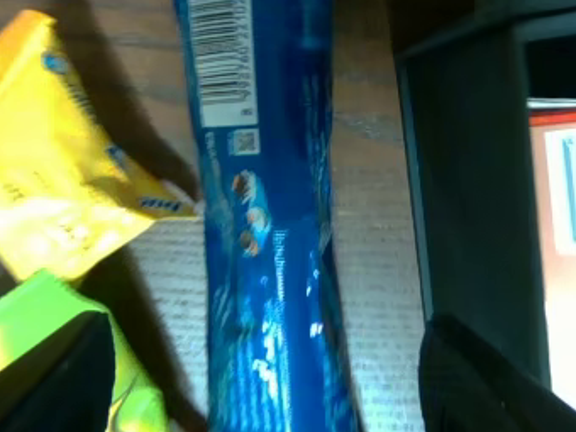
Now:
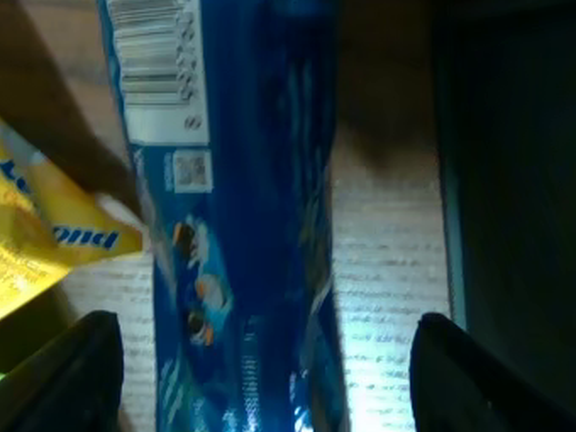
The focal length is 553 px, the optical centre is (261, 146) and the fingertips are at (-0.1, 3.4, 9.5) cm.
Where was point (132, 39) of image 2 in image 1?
[208, 62]
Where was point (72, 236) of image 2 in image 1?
[150, 202]
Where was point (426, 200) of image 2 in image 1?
[397, 181]
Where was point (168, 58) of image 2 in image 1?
[232, 73]
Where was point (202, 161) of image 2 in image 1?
[253, 135]
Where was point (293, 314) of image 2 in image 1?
[308, 232]
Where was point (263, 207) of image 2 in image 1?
[289, 166]
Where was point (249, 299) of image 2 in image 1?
[281, 221]
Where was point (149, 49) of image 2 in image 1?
[219, 68]
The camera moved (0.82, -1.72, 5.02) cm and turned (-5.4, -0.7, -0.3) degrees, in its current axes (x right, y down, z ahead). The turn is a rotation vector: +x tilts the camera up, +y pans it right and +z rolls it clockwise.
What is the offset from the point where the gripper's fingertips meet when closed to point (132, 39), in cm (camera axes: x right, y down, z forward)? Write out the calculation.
Same point in image 1: (208, 62)
Lens distortion: small
With the camera's turn undone = (208, 62) rotated by (5.4, 0.7, 0.3) degrees = (214, 8)
Shift in x = 214 − 132 = 82 px
Pixels from centre = 214 − 261 = -47 px
Depth = (focal length × move right − pixels from centre × move ahead) / shift = (553 × 0.82 − (-47) × 5.02) / 82 = (453.46 − (-235.94)) / 82 = 689.4 / 82 = 8.4 cm
Right of the camera = (x − centre x) × depth / focal length = (132 − 261) × 8.4 / 553 = -2.0 cm
Down from the camera = (y − centre y) × depth / focal length = (39 − 146) × 8.4 / 553 = -1.6 cm
Offset = (right, down, depth) − fingertips = (-2.0, -1.6, 8.4) − (-0.1, 3.4, 9.5) = (-1.9, -5.0, -1.1) cm
If I closed now, would that point be between the fingertips? no
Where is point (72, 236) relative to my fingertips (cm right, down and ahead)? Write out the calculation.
Same point in image 1: (150, 202)
Lens distortion: small
With the camera's turn undone = (150, 202) rotated by (5.4, 0.7, 0.3) degrees = (157, 149)
Shift in y = 149 − 236 = -87 px
Pixels from centre = 149 − 146 = 3 px
Depth = (focal length × move down − pixels from centre × move ahead) / shift = (553 × (-1.72) − 3 × 5.02) / (-87) = (-951.16 − 15.06) / (-87) = -966.22 / (-87) = 11.1 cm
Right of the camera = (x − centre x) × depth / focal length = (72 − 261) × 11.1 / 553 = -3.8 cm
Down from the camera = (y − centre y) × depth / focal length = (236 − 146) × 11.1 / 553 = 1.8 cm
Offset = (right, down, depth) − fingertips = (-3.8, 1.8, 11.1) − (-0.1, 3.4, 9.5) = (-3.7, -1.6, 1.6) cm
If I closed now, would that point be between the fingertips? no
